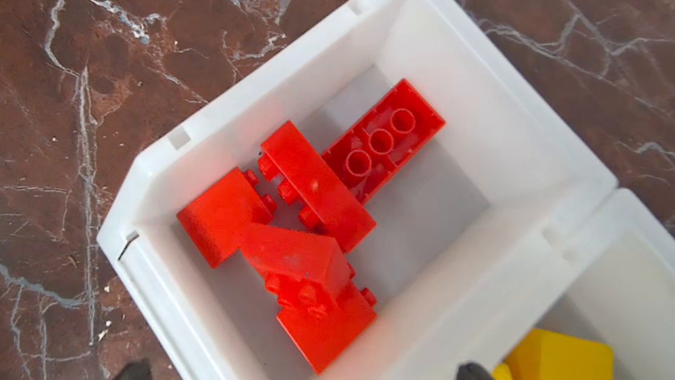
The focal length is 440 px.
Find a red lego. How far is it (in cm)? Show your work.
Location: (401, 123)
Endpoints: (341, 180), (424, 102)
Size in pixels = sqrt((424 - 341)^2 + (180 - 102)^2) = 114 px
Actual size ≈ 5.9 cm
Distance from the camera = focal length * actual size / size in pixels = 440 * 5.9 / 114 = 22.8 cm
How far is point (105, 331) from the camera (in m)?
0.220
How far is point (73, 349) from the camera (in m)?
0.217
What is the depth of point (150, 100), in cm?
25.2
